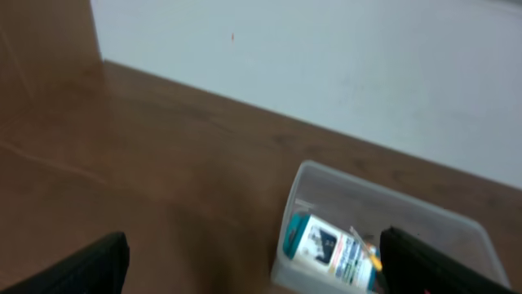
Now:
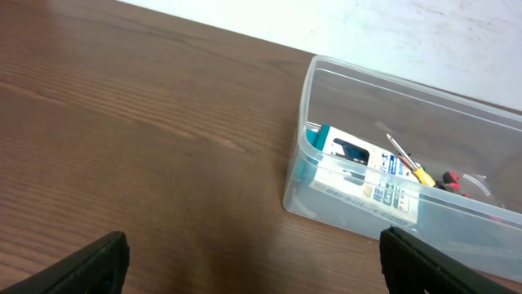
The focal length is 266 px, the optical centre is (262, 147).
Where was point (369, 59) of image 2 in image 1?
[358, 132]
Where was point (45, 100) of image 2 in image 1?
[109, 187]
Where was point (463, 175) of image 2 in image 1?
hidden
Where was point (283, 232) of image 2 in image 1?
out of view
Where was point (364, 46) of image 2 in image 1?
[354, 123]
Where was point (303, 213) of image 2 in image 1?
[283, 286]
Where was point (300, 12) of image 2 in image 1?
[300, 97]
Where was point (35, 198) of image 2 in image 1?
hidden
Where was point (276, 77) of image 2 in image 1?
[278, 155]
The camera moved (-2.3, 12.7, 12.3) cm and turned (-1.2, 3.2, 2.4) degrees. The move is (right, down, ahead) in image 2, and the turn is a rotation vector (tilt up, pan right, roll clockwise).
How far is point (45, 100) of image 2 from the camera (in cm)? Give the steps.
Same point in image 1: (109, 187)
Lens distortion: small
Corrected for the turn = (109, 187) rotated by (1.2, -3.2, -2.4) degrees = (91, 189)
Parallax in y = 189 − 100 = 89 px
Pixels from centre = 189 − 147 = 42 px
Depth = (focal length × move down − pixels from centre × move ahead) / parallax = (266 × 12.7 − 42 × 12.3) / 89 = (3378.2 − 516.6) / 89 = 2861.6 / 89 = 32.2 cm
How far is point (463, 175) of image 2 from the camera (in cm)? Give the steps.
Same point in image 1: hidden, so can't triangulate
Estimated depth ≈ 38.6 cm
